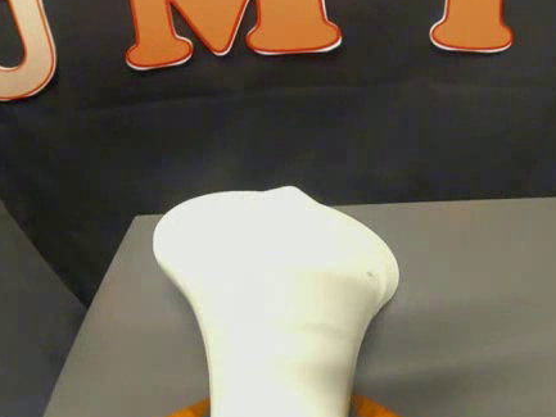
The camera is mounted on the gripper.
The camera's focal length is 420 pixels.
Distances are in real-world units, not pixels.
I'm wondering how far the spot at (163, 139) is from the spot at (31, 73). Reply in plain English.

Taking depth into account, the spot at (31, 73) and the spot at (163, 139) are 31.9 cm apart.

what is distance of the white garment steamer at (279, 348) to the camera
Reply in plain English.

Looking through the camera, the white garment steamer at (279, 348) is about 11.5 cm away.

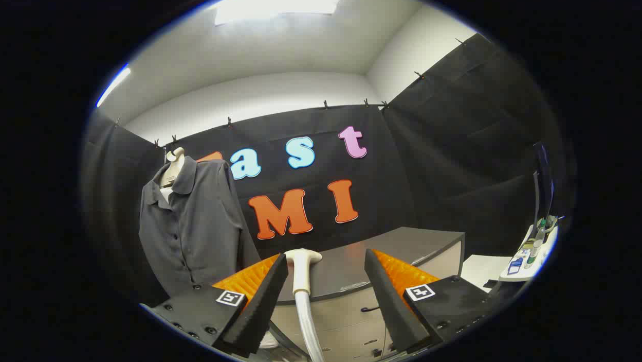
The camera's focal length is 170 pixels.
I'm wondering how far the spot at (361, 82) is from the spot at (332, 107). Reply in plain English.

Taking depth into account, the spot at (332, 107) and the spot at (361, 82) are 167.8 cm apart.

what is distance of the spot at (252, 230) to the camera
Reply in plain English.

Looking through the camera, the spot at (252, 230) is about 100.3 cm away.

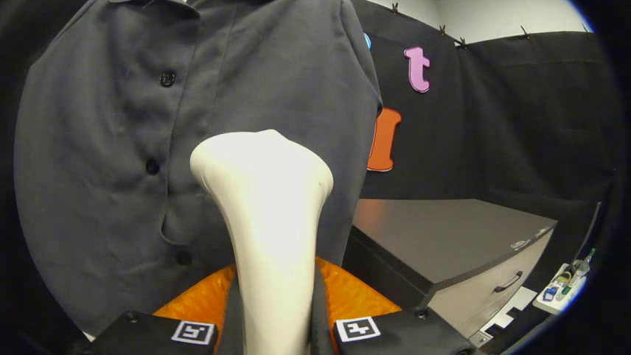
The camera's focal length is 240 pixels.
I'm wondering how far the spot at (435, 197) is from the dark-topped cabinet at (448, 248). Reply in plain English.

Taking depth into account, the dark-topped cabinet at (448, 248) and the spot at (435, 197) are 109.8 cm apart.

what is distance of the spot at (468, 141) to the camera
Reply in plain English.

Looking through the camera, the spot at (468, 141) is about 122.7 cm away.

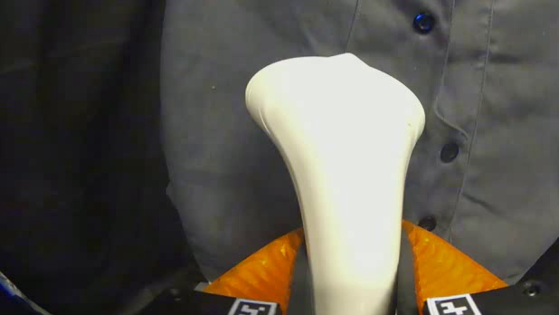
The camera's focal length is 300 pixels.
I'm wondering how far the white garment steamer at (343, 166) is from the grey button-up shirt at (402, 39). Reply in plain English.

Taking depth into account, the grey button-up shirt at (402, 39) and the white garment steamer at (343, 166) are 12.6 cm apart.

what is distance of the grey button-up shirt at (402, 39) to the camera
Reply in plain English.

Looking through the camera, the grey button-up shirt at (402, 39) is about 17.5 cm away.

